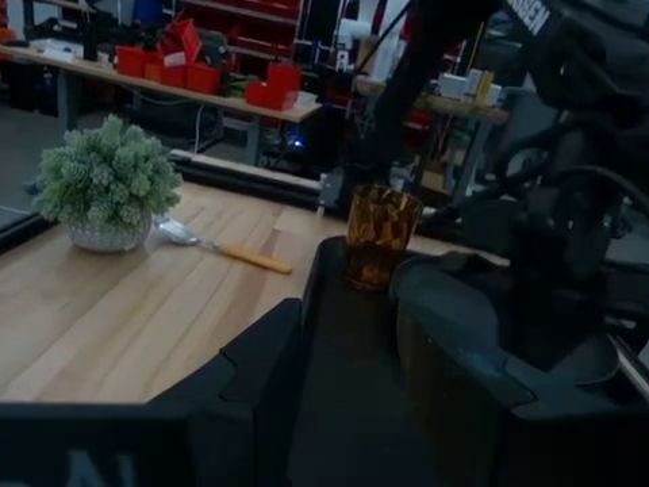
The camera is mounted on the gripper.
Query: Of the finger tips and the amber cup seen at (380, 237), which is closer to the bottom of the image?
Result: The finger tips
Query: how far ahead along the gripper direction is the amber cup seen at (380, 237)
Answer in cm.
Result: 39.9 cm
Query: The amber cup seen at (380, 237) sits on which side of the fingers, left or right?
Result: Right
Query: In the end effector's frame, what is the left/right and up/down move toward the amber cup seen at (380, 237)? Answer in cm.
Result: 6.4 cm to the right, 11.1 cm down
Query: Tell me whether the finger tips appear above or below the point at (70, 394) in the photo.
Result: Above
